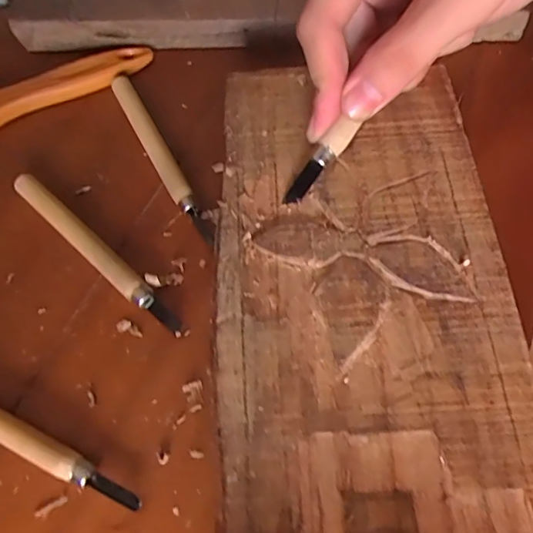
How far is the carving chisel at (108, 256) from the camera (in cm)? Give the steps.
Edge pixels: (19, 176), (181, 335)
Physical size ≈ 11.4 cm
Apparent size = √((181 − 19)² + (335 − 176)²) = 227 px
Focal length ≈ 480 px
Distance = focal length × physical size ÷ apparent size = 480 × 11.4 ÷ 227 = 24.1 cm
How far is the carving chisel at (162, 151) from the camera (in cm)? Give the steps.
Edge pixels: (116, 77), (211, 246)
Physical size ≈ 10.9 cm
Apparent size = √((211 − 116)² + (246 − 77)²) = 194 px
Distance = focal length × physical size ÷ apparent size = 480 × 10.9 ÷ 194 = 27.0 cm
